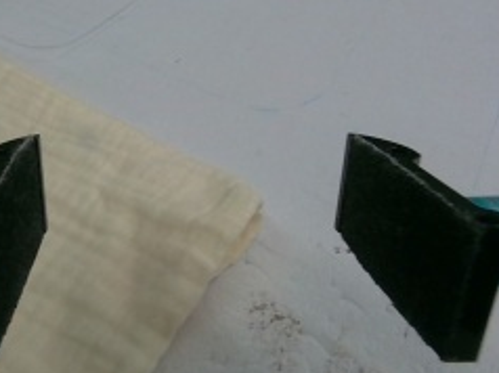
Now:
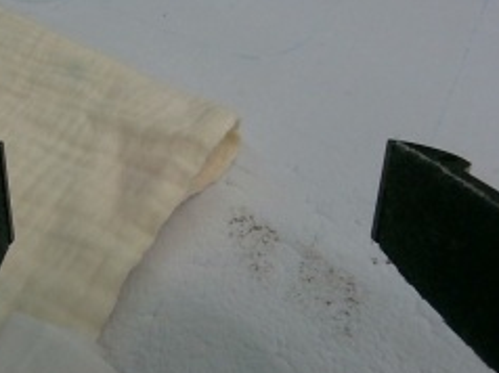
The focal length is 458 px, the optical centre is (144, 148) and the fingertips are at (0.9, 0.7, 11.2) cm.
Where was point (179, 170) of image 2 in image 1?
[196, 258]
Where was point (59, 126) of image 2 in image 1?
[70, 203]
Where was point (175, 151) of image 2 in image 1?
[191, 236]
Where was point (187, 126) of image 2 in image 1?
[207, 211]
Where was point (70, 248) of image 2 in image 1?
[80, 350]
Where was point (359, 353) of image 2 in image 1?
out of view
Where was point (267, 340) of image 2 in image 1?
out of view
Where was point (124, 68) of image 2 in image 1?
[139, 137]
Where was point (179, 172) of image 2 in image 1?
[196, 260]
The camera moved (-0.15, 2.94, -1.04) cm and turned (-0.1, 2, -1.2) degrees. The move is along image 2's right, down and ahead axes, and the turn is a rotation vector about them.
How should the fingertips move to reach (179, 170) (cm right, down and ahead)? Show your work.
Same point in image 1: (196, 258)
Lens distortion: small
Corrected for the turn = (196, 258) rotated by (0.1, -2, 1.2) degrees = (178, 258)
Shift in y = 258 - 170 = 88 px
Pixels from centre = 258 - 148 = 110 px
Depth = (focal length * move down - pixels from centre * move ahead) / shift = (458 * 2.94 - 110 * (-1.04)) / 88 = (1346.52 - (-114.4)) / 88 = 1460.92 / 88 = 16.6 cm
Right of the camera = (x - centre x) * depth / focal length = (179 - 144) * 16.6 / 458 = 1.3 cm
Down from the camera = (y - centre y) * depth / focal length = (170 - 148) * 16.6 / 458 = 0.8 cm
From the fingertips = (right, down, depth) - fingertips = (1.3, 0.8, 16.6) - (0.9, 0.7, 11.2) = (0.4, 0.1, 5.4) cm
If I closed now, would that point be between the fingertips? no
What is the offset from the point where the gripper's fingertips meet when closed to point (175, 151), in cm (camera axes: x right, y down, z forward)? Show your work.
Same point in image 1: (191, 236)
Lens distortion: small
Corrected for the turn = (191, 236) rotated by (0.1, -2, 1.2) degrees = (173, 236)
Shift in y = 236 - 151 = 85 px
Pixels from centre = 236 - 148 = 88 px
Depth = (focal length * move down - pixels from centre * move ahead) / shift = (458 * 2.94 - 88 * (-1.04)) / 85 = (1346.52 - (-91.52)) / 85 = 1438.04 / 85 = 16.9 cm
Right of the camera = (x - centre x) * depth / focal length = (175 - 144) * 16.9 / 458 = 1.1 cm
Down from the camera = (y - centre y) * depth / focal length = (151 - 148) * 16.9 / 458 = 0.1 cm
From the fingertips = (right, down, depth) - fingertips = (1.1, 0.1, 16.9) - (0.9, 0.7, 11.2) = (0.2, -0.6, 5.7) cm
If I closed now, would that point be between the fingertips? no
